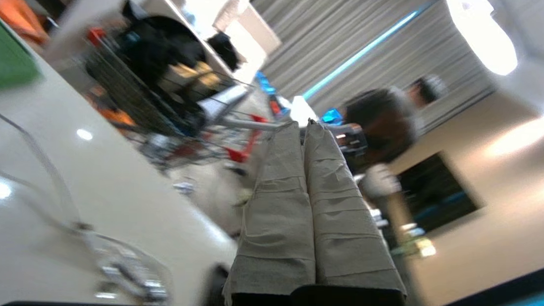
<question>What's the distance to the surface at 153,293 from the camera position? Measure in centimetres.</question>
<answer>61.9 cm</answer>
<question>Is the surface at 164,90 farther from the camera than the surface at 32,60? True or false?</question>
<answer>true</answer>
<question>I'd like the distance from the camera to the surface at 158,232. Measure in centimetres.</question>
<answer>71.9 cm</answer>
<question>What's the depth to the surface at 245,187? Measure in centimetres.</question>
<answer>267.9 cm</answer>
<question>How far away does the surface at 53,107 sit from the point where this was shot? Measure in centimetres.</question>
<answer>66.1 cm</answer>
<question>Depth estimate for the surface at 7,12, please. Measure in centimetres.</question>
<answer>134.6 cm</answer>
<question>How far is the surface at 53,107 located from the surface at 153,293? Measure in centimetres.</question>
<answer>43.6 cm</answer>
